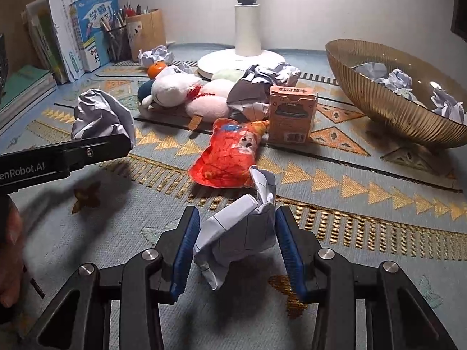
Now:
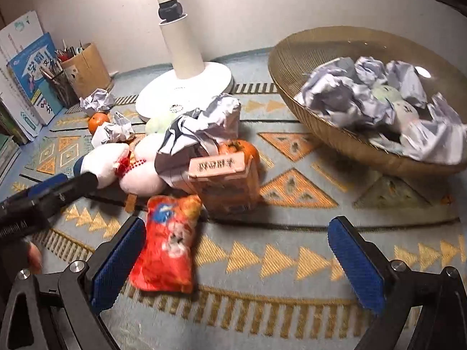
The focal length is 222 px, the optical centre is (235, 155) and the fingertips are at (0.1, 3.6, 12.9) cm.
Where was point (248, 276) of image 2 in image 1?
[301, 188]
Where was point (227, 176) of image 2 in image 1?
[302, 97]
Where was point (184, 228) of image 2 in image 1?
[253, 137]
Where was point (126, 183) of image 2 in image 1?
[195, 105]
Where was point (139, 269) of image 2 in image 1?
[199, 168]
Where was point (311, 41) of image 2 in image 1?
[355, 48]
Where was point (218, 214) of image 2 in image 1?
[275, 142]
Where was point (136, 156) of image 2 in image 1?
[206, 90]
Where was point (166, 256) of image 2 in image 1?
[236, 152]
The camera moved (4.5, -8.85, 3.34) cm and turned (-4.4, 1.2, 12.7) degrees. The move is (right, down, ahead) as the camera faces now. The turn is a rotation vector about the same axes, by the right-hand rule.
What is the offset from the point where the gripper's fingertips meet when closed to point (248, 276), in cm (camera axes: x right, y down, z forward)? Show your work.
Same point in image 1: (301, 188)
Lens distortion: too large to triangulate
Depth ≈ 14.8 cm
Right of the camera ≈ 1.0 cm
Down from the camera ≈ 9.0 cm
From the fingertips = (right, down, depth) - fingertips = (1.0, 9.0, 14.8) - (0.1, 3.6, 12.9) = (0.9, 5.4, 1.9) cm
Between the fingers? no
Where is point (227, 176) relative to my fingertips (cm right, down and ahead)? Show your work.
Same point in image 1: (302, 97)
Lens distortion: small
Without the rotation = (302, 97) rotated by (4.4, -1.2, -12.7) degrees = (282, 66)
Shift in y = 66 - 176 = -110 px
Pixels from centre = 66 - 155 = -89 px
Depth = (focal length · move down - pixels from centre · move ahead) / shift = (222 · (-8.85) - (-89) · 3.34) / (-110) = (-1964.7 - (-297.26)) / (-110) = -1667.44 / (-110) = 15.2 cm
Right of the camera = (x - centre x) · depth / focal length = (227 - 235) · 15.2 / 222 = -0.5 cm
Down from the camera = (y - centre y) · depth / focal length = (176 - 155) · 15.2 / 222 = 1.4 cm
From the fingertips = (right, down, depth) - fingertips = (-0.5, 1.4, 15.2) - (0.1, 3.6, 12.9) = (-0.6, -2.2, 2.3) cm
Between the fingers? no
